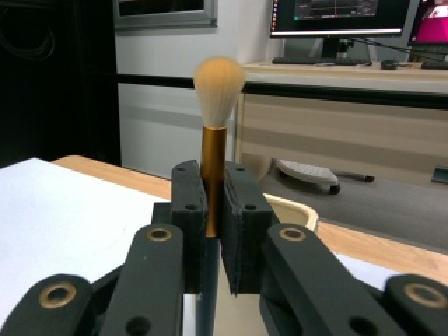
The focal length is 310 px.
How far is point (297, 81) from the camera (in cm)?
124.0
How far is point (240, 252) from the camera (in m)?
0.081
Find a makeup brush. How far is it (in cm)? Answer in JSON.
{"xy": [219, 76], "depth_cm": 8.7}
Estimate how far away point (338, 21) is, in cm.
144.8
